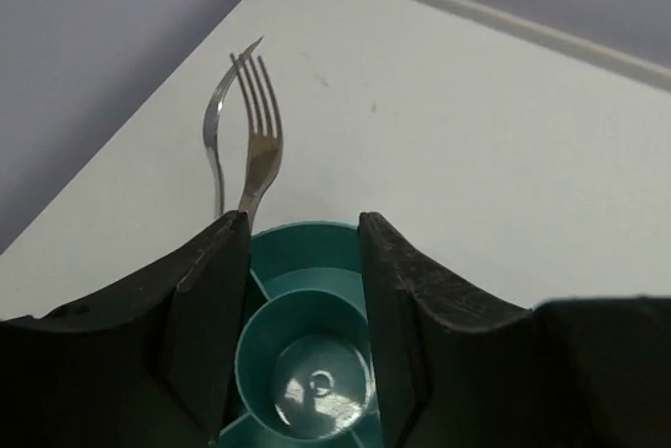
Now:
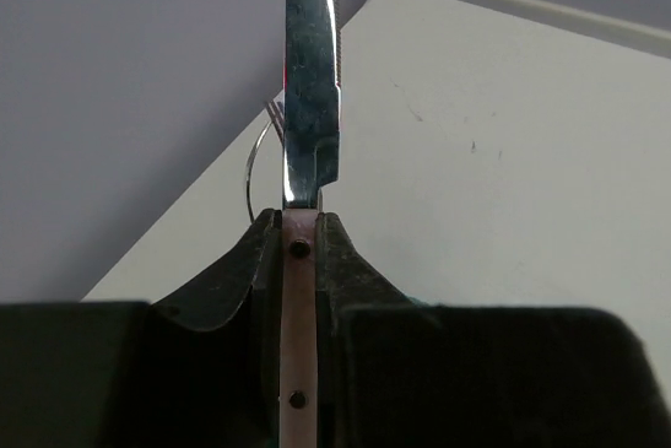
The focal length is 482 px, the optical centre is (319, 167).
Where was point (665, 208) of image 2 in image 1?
[520, 154]
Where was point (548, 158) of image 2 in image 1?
[434, 117]
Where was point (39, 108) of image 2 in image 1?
out of view
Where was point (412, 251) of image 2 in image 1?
[328, 198]
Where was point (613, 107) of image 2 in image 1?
[481, 76]
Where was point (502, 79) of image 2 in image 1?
[393, 50]
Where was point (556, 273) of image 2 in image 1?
[445, 208]
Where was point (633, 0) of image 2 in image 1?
out of view
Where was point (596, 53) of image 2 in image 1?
[466, 31]
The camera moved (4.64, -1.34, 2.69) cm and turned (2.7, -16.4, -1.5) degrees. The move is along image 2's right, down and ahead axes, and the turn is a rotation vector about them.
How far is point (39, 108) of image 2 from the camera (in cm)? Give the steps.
Same point in image 1: out of view, so can't triangulate
Depth ≈ 31.3 cm
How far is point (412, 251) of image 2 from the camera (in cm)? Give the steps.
Same point in image 1: (328, 198)
Lens distortion: small
Corrected for the turn = (328, 198) rotated by (-2.7, 16.4, 1.5) degrees = (470, 225)
Parallax in x = 470 - 412 = 58 px
Pixels from centre = 470 - 319 = 151 px
Depth = (focal length * move right - pixels from centre * move ahead) / parallax = (482 * 4.64 - 151 * 2.69) / 58 = (2236.48 - 406.19) / 58 = 1830.29 / 58 = 31.6 cm
